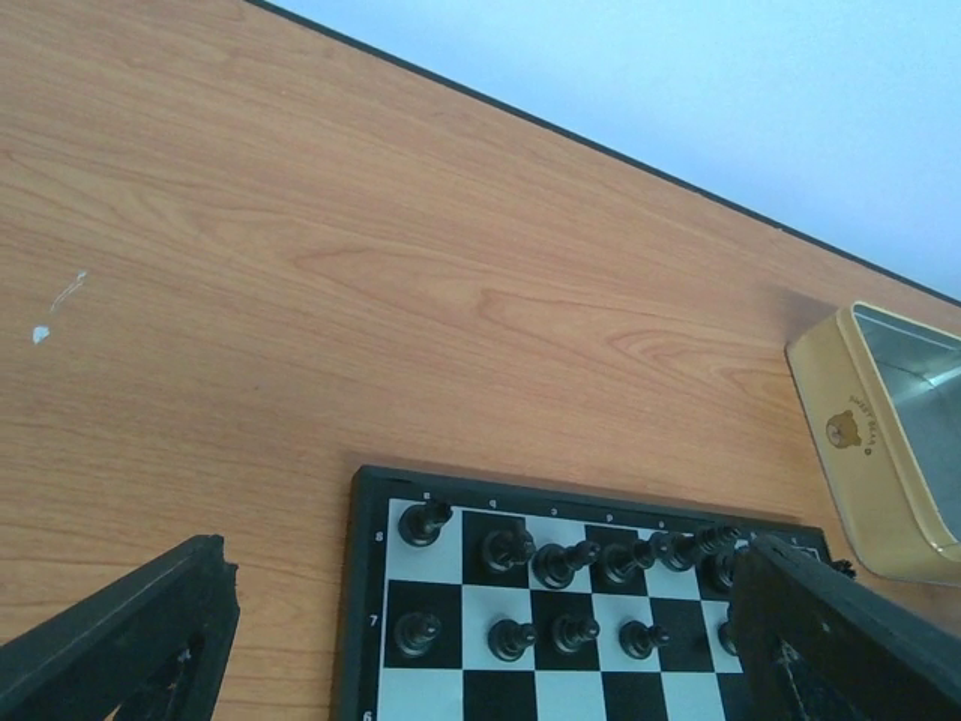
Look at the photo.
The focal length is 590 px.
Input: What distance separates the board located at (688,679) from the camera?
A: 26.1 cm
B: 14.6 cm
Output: A
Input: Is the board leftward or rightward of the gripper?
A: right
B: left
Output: A
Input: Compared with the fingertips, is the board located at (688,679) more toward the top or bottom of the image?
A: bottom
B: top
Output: A
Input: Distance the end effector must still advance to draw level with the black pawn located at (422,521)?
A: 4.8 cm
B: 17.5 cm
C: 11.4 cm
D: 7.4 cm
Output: C
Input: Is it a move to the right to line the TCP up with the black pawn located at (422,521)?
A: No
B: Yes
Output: A
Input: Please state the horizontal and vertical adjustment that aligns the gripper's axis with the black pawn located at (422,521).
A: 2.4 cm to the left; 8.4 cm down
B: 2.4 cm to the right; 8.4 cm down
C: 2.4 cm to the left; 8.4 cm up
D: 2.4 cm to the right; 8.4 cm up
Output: A
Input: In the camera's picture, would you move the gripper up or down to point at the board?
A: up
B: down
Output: B
